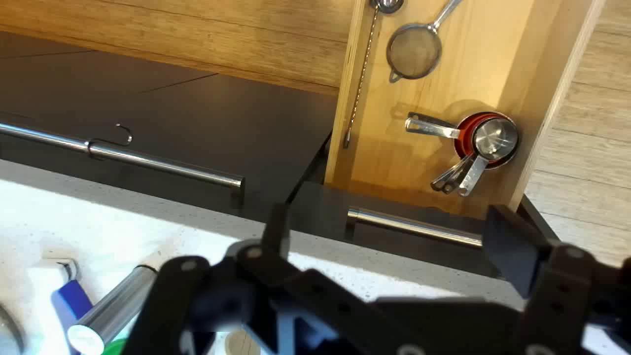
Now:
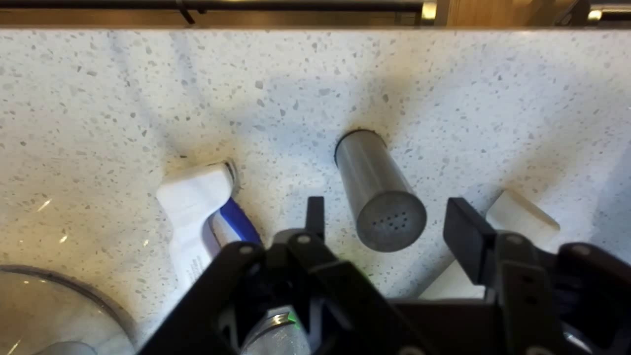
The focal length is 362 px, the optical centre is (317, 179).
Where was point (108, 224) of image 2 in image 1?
[12, 274]
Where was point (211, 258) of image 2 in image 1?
[55, 314]
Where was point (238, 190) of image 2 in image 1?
[81, 277]
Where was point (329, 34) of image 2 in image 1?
[123, 212]
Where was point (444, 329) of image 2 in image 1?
on the gripper
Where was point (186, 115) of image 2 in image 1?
[51, 232]
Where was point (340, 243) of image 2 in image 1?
hidden
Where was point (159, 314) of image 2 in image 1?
[39, 333]
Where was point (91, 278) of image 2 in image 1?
[3, 300]
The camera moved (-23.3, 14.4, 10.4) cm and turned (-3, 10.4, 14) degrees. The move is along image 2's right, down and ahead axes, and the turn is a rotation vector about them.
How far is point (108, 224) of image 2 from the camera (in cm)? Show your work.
In image 1: (12, 274)
Lens distortion: small
With the camera's turn undone = (12, 274) rotated by (3, -10.4, -14) degrees = (-75, 361)
Shift in x = -75 - 108 = -183 px
Pixels from centre = -75 - 317 = -392 px
Depth = (focal length * move right - pixels from centre * move ahead) / shift = (362 * (-23.3) - (-392) * 10.4) / (-183) = (-8434.6 - (-4076.8)) / (-183) = -4357.8 / (-183) = 23.8 cm
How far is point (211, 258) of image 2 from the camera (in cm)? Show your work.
In image 1: (55, 314)
Lens distortion: small
With the camera's turn undone = (55, 314) rotated by (3, -10.4, -14) degrees = (-5, 387)
Shift in x = -5 - 211 = -216 px
Pixels from centre = -5 - 317 = -322 px
Depth = (focal length * move right - pixels from centre * move ahead) / shift = (362 * (-23.3) - (-322) * 10.4) / (-216) = (-8434.6 - (-3348.8)) / (-216) = -5085.8 / (-216) = 23.5 cm
